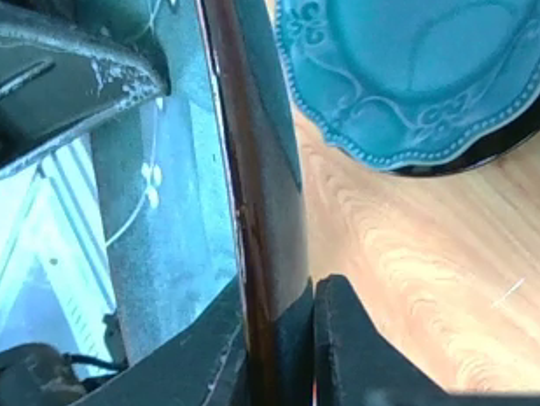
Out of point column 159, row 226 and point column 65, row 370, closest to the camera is point column 159, row 226.
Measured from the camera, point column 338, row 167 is 46 cm away.
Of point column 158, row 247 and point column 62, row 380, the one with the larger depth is point column 62, row 380.
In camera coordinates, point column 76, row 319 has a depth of 70 cm.
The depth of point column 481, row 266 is 38 cm.
